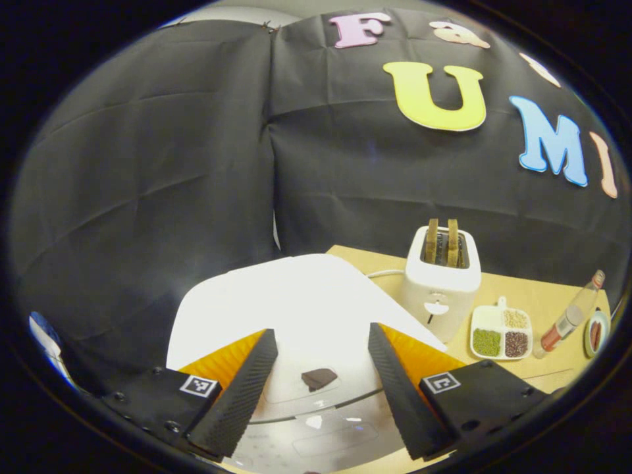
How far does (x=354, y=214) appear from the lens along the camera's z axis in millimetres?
777

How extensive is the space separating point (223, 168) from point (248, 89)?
1.472 ft

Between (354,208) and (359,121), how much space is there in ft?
1.206

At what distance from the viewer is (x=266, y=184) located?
35.82 inches

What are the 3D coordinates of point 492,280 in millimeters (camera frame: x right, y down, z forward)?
(517, 143, 445)

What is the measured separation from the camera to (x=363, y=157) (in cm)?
67.1

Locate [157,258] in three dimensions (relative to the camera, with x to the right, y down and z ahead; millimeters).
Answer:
(-579, 87, 606)

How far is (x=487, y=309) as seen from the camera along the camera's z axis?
13.28 inches

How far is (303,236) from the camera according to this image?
953mm

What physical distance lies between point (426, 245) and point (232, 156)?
78.1 centimetres

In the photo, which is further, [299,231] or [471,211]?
[299,231]

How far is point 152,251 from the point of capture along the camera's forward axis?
1.919 ft

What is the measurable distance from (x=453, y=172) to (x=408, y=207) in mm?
210

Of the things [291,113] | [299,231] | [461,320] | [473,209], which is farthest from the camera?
[299,231]

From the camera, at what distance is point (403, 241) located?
713mm

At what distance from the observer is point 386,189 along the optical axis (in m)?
0.675

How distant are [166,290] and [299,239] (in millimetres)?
643

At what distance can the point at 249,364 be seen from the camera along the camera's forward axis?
0.311 feet

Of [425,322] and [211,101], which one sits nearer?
[425,322]

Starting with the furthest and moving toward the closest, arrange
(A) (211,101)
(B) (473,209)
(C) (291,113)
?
(C) (291,113) > (A) (211,101) > (B) (473,209)

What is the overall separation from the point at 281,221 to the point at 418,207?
0.621m

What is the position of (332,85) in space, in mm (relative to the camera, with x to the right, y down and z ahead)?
(59, -659, 603)
